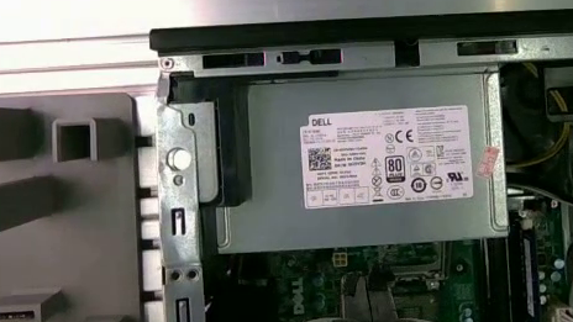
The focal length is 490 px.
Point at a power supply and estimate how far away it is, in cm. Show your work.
Pixel: (368, 173)
Edge pixels: (250, 165), (498, 150)
Size in pixels = sqrt((498 - 250)^2 + (165 - 150)^2) = 248 px
Real size: about 11.4 cm
Distance = focal length * real size / size in pixels = 490 * 11.4 / 248 = 22.5 cm
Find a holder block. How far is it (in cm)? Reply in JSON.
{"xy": [4, 210], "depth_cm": 31.6}
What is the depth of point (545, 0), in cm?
38.7
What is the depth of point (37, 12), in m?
0.381
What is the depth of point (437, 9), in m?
0.386
